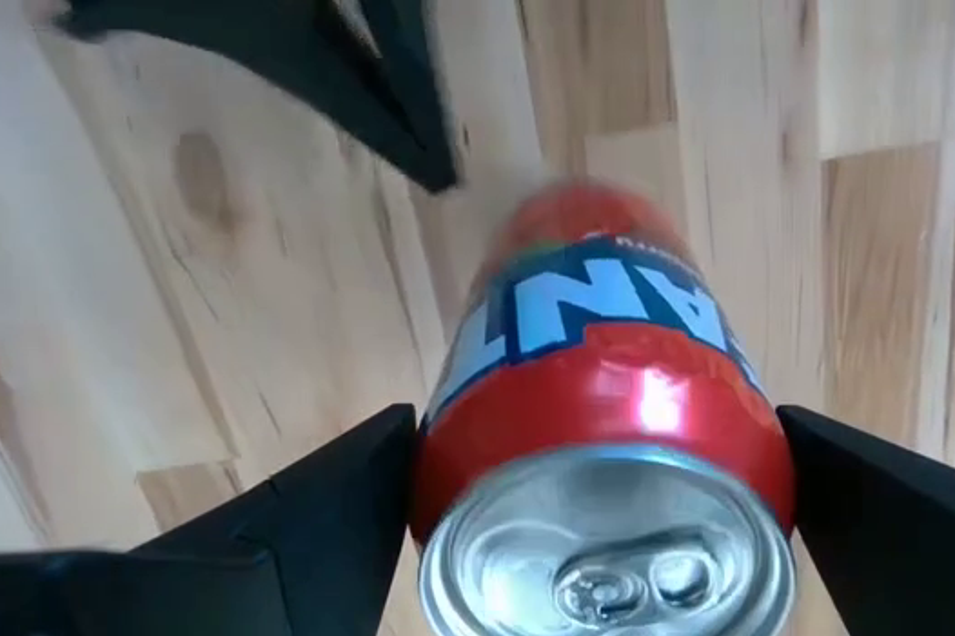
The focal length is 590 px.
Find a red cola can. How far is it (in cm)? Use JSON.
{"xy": [601, 516], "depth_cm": 8.2}
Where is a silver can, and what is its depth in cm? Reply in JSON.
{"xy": [609, 551], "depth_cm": 8.4}
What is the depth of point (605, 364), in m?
0.082
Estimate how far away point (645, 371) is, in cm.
8.2
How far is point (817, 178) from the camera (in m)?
0.190
